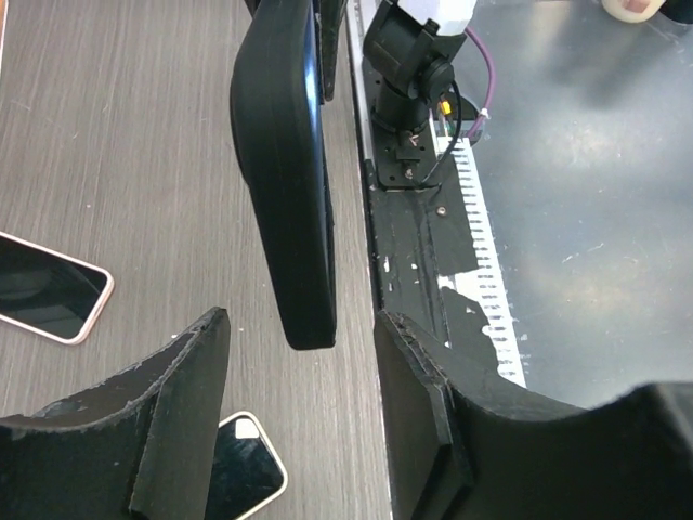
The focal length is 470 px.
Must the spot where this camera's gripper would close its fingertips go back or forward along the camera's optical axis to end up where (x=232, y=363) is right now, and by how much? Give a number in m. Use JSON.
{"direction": "forward", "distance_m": 0.279}

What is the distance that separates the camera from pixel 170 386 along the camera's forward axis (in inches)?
3.28

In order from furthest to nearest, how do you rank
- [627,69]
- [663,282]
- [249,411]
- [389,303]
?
[627,69], [663,282], [389,303], [249,411]

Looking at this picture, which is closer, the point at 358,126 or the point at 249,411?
the point at 249,411

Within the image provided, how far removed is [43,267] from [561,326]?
1.681 feet

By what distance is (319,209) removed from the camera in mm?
91

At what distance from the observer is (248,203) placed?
0.498 metres

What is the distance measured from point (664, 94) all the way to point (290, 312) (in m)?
0.720

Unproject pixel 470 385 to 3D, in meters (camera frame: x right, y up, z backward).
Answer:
(0.022, -0.023, -0.086)

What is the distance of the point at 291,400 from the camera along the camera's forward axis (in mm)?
421

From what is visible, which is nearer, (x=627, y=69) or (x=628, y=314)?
(x=628, y=314)

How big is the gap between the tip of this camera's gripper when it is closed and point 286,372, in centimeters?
29.8

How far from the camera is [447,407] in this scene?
7.8cm

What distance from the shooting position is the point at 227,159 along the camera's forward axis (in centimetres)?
51.8

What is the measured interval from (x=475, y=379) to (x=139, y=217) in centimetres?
45.9

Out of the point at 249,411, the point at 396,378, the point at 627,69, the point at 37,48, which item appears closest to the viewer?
the point at 396,378

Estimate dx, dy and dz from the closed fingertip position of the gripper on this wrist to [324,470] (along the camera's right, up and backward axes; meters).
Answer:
(-0.007, -0.163, -0.252)

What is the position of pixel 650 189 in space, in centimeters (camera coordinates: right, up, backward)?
(35.6, 8.3, -56.8)

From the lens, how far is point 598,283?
50.7 cm

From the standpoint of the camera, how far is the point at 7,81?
20.69 inches

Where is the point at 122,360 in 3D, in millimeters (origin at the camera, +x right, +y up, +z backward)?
(-205, -92, -415)

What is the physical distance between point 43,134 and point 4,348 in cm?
24.3

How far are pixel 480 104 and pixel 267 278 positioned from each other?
13.75 inches

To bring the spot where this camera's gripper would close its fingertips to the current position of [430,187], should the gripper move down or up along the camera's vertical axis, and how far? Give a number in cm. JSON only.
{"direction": "up", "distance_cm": 9.9}

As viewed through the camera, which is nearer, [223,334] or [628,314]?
[223,334]

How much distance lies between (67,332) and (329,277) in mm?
402

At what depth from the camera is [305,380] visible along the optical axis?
0.430 metres
